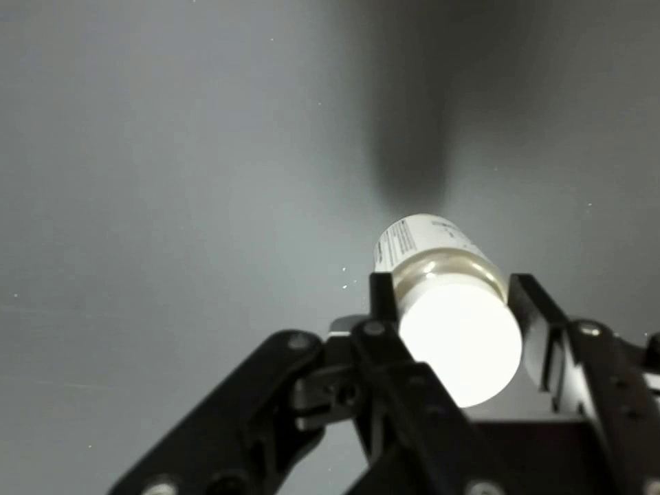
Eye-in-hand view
Prompt: which of point (573, 138) and the white cap @ (460, 344) does the camera see from farther away
Answer in a sentence.
Response: In this photo, of point (573, 138) and the white cap @ (460, 344), the more distant one is point (573, 138).

Prompt: Find the distance between point (632, 131) and the camera. (in inches) Tell me briefly.
Response: Looking through the camera, point (632, 131) is about 12.5 inches away.

Prompt: Find the depth of point (136, 295). (in inches) Answer in a sentence.
Response: As far as I can tell, point (136, 295) is 14.7 inches from the camera.

